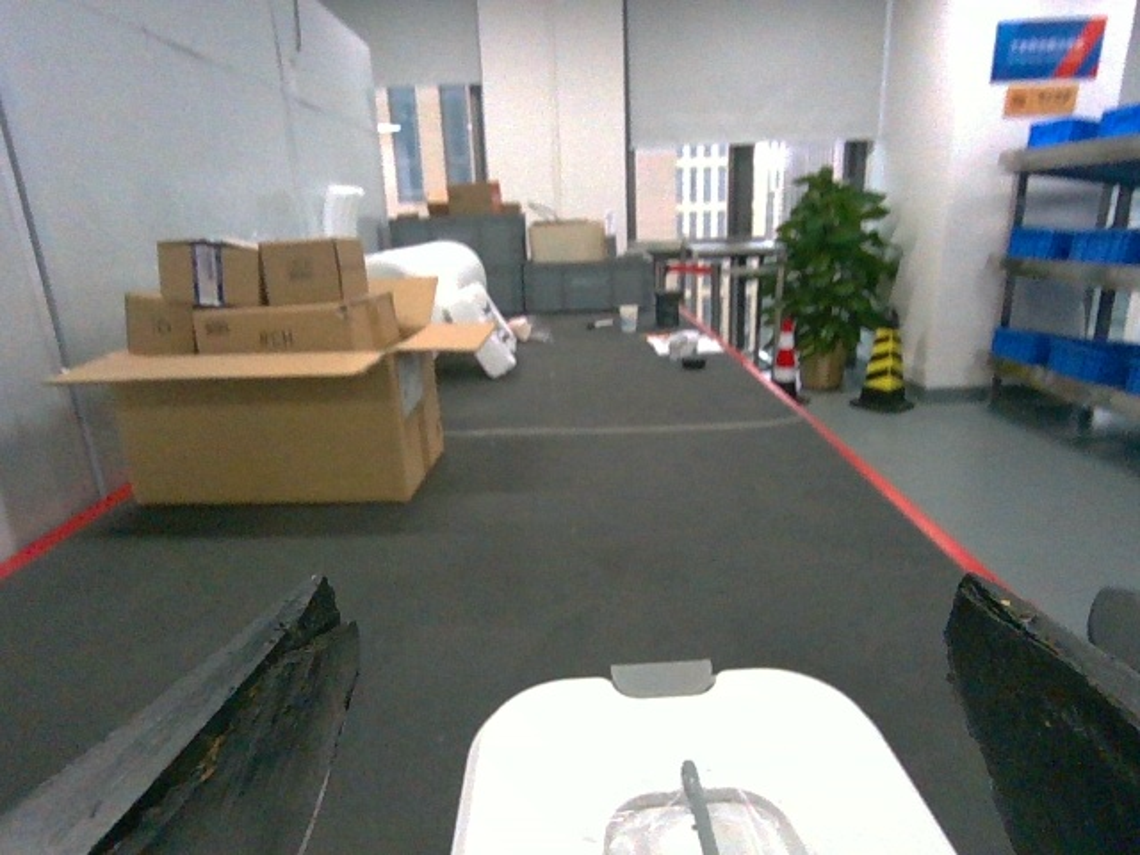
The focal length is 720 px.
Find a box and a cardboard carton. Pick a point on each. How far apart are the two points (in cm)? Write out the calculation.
Box: pixel (203, 271), depth: about 110.5 cm
Cardboard carton: pixel (161, 325), depth: about 112.1 cm
Offset in the image plane: about 11.0 cm
Depth offset = 112.1 - 110.5 = 1.6 cm
Distance = sqrt(offset in the image plane^2 + depth offset^2) = sqrt(11.0^2 + 1.6^2) = 11.1 cm
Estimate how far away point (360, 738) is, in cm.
64.3
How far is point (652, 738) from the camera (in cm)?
40.7
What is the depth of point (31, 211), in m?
1.098
